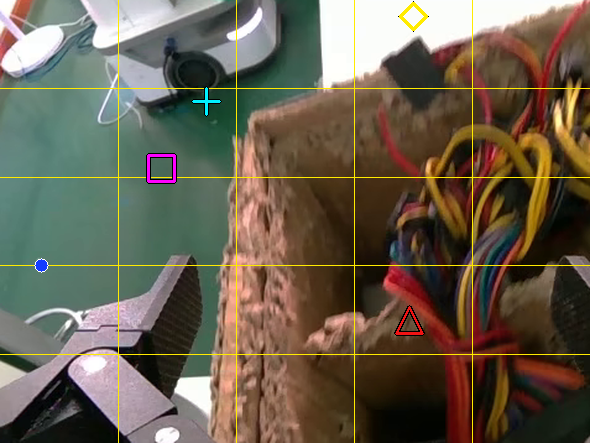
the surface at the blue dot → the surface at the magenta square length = 0.58m
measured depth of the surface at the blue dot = 2.12m
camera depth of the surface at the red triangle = 0.19m
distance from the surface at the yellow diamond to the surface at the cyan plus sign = 1.67m
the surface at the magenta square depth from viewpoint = 2.15m
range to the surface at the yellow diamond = 0.72m
